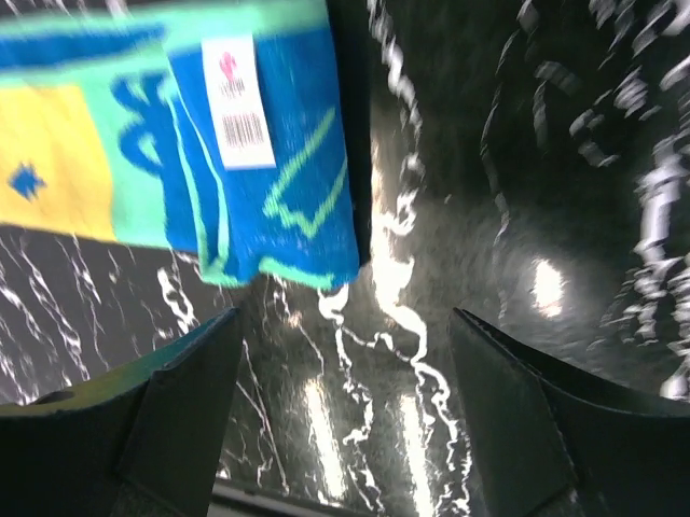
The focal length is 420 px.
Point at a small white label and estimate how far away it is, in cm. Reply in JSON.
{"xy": [238, 115], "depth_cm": 17.5}
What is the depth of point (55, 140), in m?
0.279
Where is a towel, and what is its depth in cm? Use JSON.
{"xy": [137, 175], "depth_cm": 26.2}
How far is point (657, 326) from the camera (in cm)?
18.5
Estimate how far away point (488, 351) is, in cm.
10.6
